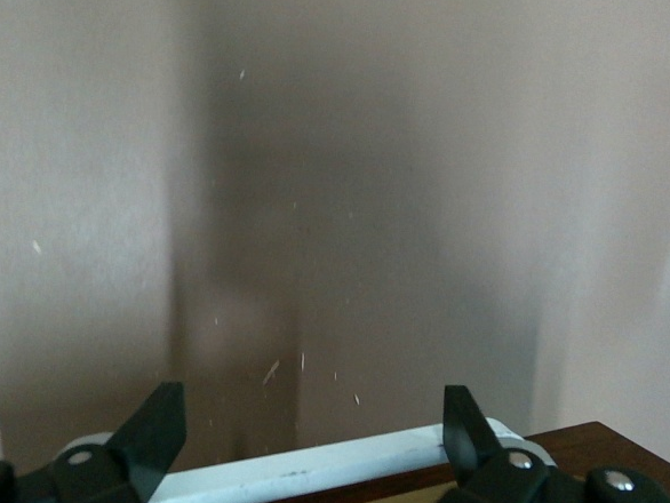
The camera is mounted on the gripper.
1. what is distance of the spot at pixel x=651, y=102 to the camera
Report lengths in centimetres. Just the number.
34.1
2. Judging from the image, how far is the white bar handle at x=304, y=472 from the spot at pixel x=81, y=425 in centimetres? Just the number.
18.4
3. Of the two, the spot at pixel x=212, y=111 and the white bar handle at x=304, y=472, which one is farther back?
spot at pixel x=212, y=111
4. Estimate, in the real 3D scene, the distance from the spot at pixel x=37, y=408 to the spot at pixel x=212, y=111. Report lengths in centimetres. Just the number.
19.4
